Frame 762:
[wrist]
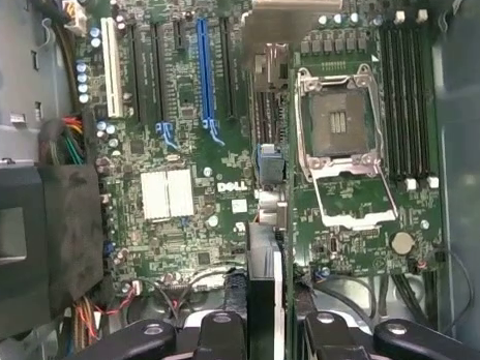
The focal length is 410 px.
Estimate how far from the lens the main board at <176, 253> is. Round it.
37 cm.
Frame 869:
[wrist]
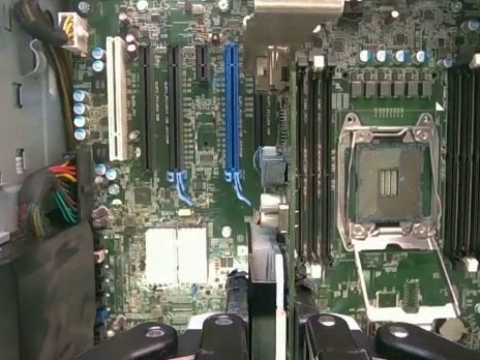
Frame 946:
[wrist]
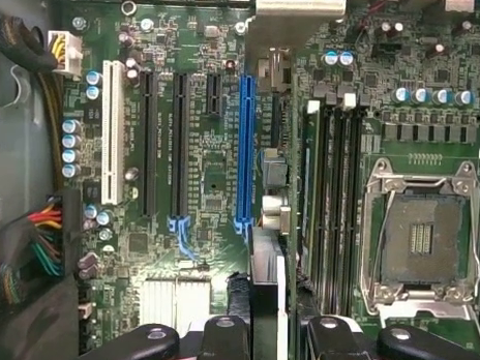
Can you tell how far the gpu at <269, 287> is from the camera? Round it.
13 cm.
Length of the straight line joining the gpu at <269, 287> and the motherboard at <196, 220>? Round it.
14 cm.
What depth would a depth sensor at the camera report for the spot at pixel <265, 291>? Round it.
13 cm.
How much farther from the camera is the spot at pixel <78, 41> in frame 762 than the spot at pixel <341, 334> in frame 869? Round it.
26 cm.
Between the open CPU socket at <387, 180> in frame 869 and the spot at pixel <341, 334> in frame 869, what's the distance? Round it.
22 cm.
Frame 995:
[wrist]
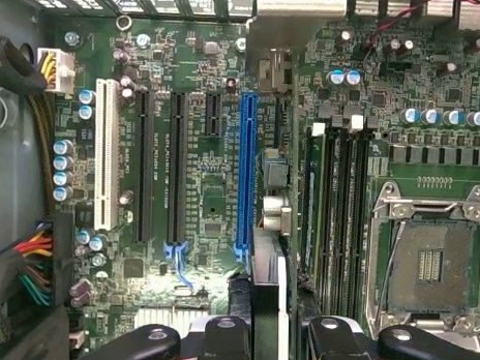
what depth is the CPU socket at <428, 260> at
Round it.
25 cm.
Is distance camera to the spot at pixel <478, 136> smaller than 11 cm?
No.
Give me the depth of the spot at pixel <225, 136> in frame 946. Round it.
26 cm.
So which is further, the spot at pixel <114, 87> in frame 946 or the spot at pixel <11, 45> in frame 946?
The spot at pixel <114, 87> in frame 946.
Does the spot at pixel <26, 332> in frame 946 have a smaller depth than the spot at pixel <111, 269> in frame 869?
Yes.
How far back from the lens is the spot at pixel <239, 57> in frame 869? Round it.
29 cm.
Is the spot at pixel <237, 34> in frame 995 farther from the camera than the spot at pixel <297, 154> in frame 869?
No.
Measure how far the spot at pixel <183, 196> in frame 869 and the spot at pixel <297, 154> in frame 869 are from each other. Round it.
9 cm.
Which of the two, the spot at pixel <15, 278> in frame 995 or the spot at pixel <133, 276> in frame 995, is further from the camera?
The spot at pixel <133, 276> in frame 995.
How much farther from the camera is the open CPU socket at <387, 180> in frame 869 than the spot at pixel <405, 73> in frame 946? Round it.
5 cm.
